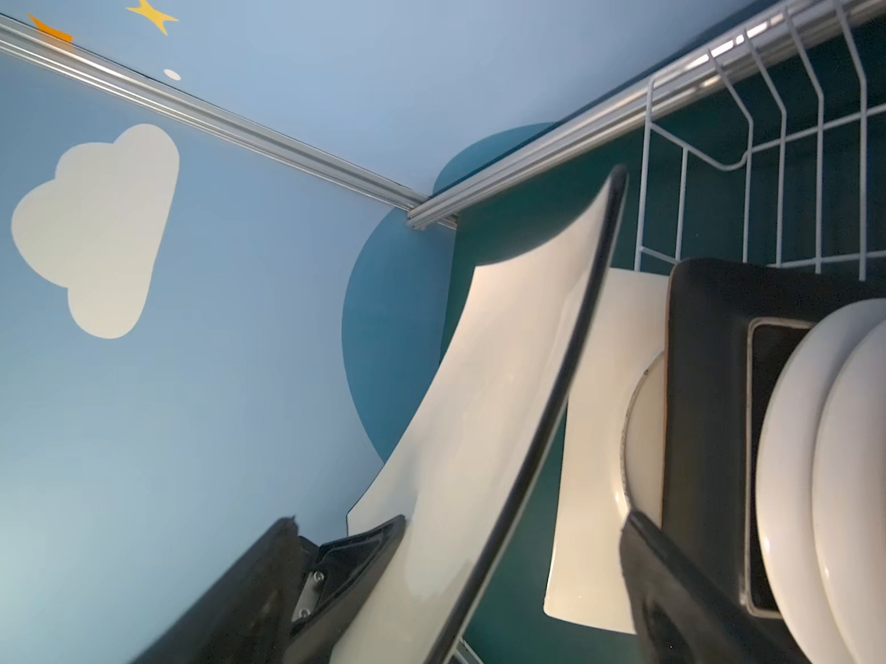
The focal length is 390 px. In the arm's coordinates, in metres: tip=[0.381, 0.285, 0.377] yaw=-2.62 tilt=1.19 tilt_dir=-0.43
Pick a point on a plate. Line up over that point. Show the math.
Plate: pixel (869, 394)
Going straight down, the gripper lands at: (748, 504)
Offset right in the picture ≈ 0.053 m
Offset up in the picture ≈ 0.044 m
Picture right, in the arm's axes = (cos(yaw), sin(yaw)) = (cos(-2.62), sin(-2.62)) = (-0.867, -0.498)
Picture up, in the arm's axes = (-sin(yaw), cos(yaw)) = (0.498, -0.867)
Move = offset right × picture right + offset up × picture up = 0.053 × (-0.867, -0.498) + 0.044 × (0.498, -0.867) = (-0.024, -0.065) m
Goal = tip + move = (0.381, 0.285) + (-0.024, -0.065) = (0.357, 0.220) m
Distance to move = √((-0.024)² + (-0.065)²) = 0.069 m
Lined up to begin with (within 0.02 m)? 0.069 ≥ 0.02, so no
